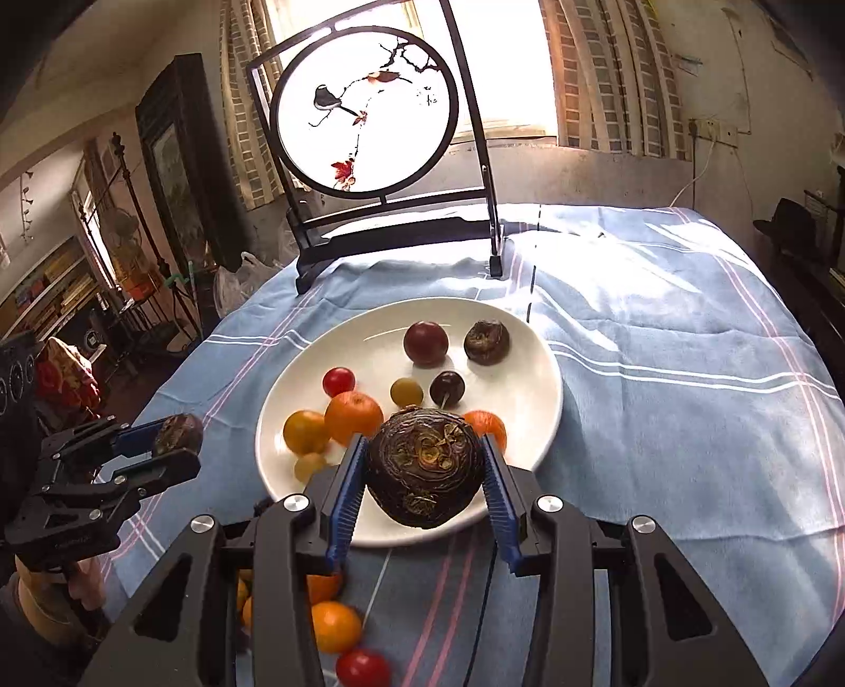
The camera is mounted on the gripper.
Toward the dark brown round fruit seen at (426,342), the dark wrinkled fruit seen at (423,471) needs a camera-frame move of 2 millimetres to the right, 54 millimetres up and 183 millimetres forward.
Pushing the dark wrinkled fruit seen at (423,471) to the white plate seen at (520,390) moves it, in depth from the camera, farther
